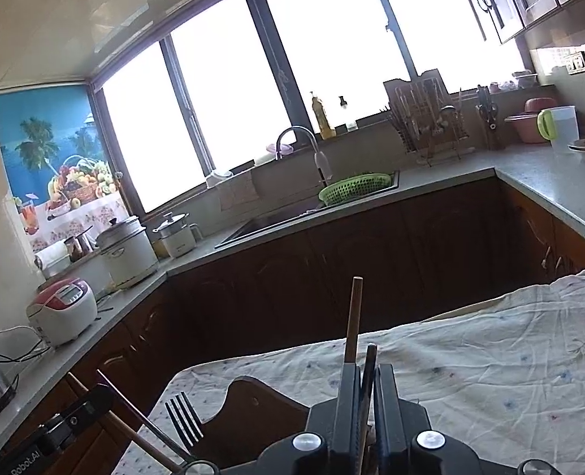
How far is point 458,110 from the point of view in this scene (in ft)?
4.408

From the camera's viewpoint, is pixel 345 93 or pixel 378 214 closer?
pixel 378 214

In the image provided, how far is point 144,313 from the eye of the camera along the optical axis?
1365mm

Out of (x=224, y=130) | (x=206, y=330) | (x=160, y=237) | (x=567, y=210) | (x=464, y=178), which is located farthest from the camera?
(x=224, y=130)

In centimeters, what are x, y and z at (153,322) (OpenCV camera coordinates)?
(-61.3, 34.1, 139.1)

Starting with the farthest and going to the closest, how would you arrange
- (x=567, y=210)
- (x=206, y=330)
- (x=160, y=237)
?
(x=160, y=237) > (x=206, y=330) > (x=567, y=210)

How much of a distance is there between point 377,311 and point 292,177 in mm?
850

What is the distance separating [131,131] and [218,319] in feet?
5.172

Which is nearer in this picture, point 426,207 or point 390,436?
point 390,436

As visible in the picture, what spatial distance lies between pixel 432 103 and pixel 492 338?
50.96 inches

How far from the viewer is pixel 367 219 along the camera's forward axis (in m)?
1.237

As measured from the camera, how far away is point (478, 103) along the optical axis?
133.8 centimetres

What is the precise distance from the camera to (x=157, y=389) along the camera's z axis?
1.261 metres

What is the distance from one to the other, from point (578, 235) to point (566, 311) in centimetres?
24.5

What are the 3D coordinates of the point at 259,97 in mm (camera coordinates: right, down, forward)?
(-222, -835, 1970)

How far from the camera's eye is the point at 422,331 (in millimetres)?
437

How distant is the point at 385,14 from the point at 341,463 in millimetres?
2090

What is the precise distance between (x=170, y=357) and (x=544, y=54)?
7.650 ft

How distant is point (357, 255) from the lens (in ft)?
4.235

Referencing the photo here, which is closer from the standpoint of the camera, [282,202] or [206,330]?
[206,330]

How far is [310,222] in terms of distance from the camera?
4.252ft

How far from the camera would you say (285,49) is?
1828 millimetres

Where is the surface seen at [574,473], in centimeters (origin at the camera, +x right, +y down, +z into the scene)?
(22.0, 18.8, 16.0)
